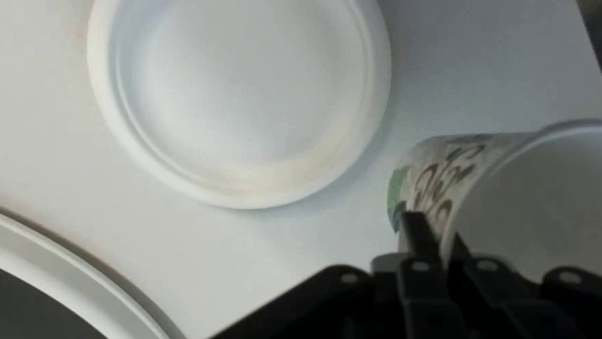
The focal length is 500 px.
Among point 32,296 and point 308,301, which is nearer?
point 308,301

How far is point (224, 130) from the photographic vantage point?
0.285m

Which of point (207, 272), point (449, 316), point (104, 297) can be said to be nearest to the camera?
point (449, 316)

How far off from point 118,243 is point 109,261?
1.4 cm

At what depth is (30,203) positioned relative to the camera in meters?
0.299

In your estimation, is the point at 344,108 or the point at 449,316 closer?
the point at 449,316

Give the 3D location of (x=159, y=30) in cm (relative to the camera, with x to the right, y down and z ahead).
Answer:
(-7.2, -7.0, 26.4)

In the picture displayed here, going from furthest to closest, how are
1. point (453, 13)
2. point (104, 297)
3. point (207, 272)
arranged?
point (207, 272) > point (104, 297) > point (453, 13)

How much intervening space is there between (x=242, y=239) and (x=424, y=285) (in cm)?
21.0

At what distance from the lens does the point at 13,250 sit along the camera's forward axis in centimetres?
27.6

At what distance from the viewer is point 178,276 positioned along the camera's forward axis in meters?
0.322

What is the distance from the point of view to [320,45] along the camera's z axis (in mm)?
269

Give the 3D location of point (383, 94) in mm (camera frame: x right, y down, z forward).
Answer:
(45, -41, 273)

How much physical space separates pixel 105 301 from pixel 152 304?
1.58 inches

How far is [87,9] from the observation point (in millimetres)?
260

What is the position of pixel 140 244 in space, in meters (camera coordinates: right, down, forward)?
(-0.098, 0.047, 0.312)

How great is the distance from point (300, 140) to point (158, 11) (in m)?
0.099

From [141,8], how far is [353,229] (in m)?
0.172

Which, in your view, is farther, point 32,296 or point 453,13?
point 32,296

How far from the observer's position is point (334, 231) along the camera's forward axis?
0.316 m

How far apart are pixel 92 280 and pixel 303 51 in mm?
179

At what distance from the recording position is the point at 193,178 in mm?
286

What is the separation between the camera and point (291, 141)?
0.289 meters
